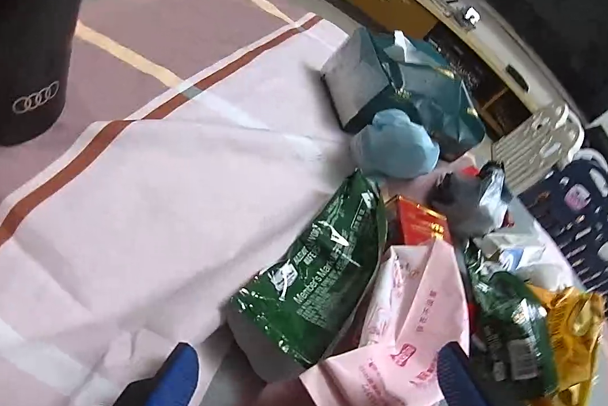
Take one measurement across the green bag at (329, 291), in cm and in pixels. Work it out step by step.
Physical size ≈ 4.3 cm
Opposite edges: (287, 251), (352, 314)
Size in pixels = √((352 − 287)² + (314 − 251)²) = 91 px
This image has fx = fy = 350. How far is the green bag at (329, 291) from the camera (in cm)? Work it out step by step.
Depth = focal length × physical size ÷ size in pixels = 350 × 4.3 ÷ 91 = 16.5 cm
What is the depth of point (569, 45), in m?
1.656
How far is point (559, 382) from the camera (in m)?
0.210
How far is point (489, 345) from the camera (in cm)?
22.6
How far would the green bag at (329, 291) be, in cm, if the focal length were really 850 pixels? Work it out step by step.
Depth = focal length × physical size ÷ size in pixels = 850 × 4.3 ÷ 91 = 40.2 cm
